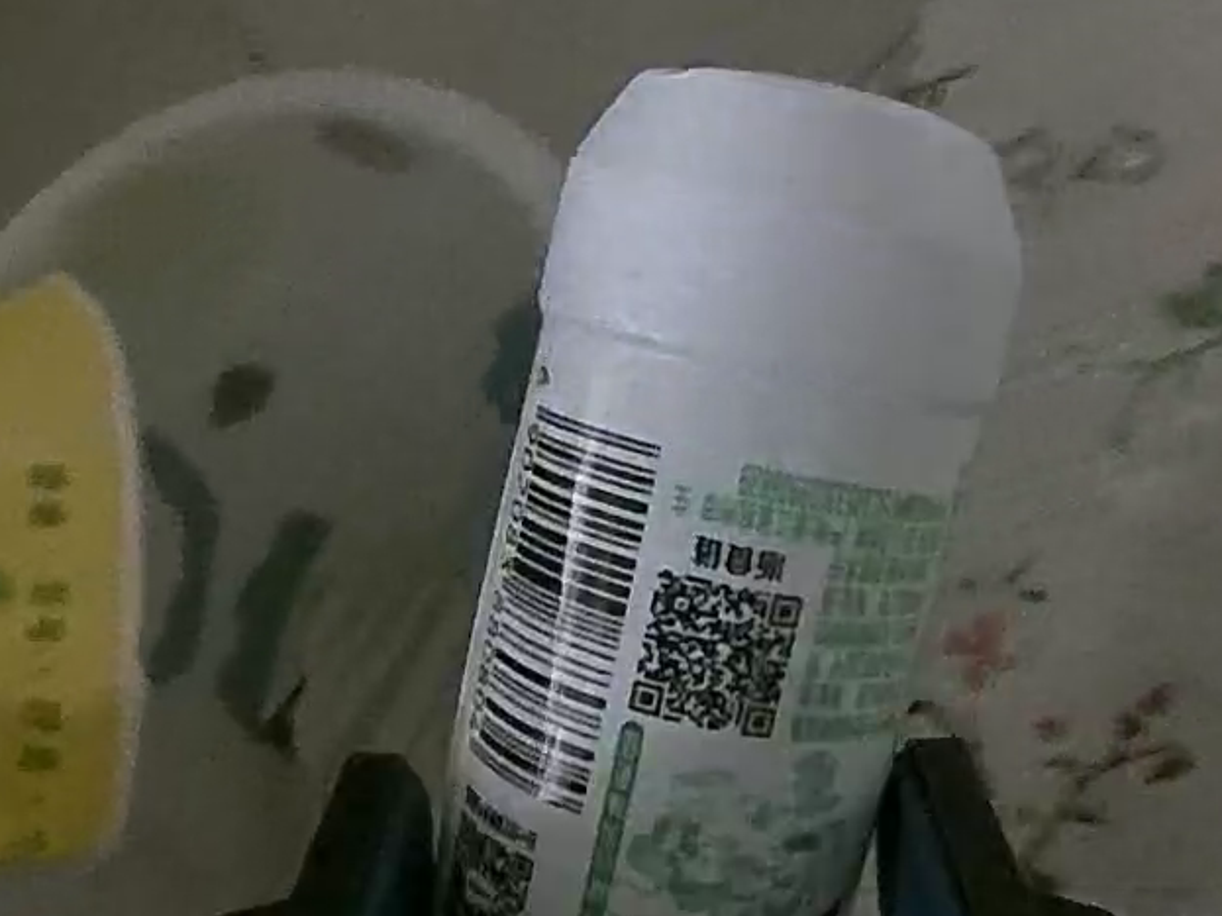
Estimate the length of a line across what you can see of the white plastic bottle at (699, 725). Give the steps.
Real span ≈ 3.6 cm
Edges: (462, 678), (891, 763)
Apparent span = √((891 − 462)² + (763 − 678)²) = 437 px
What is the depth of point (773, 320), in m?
0.094
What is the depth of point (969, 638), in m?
0.149
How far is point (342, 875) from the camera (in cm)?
9.4
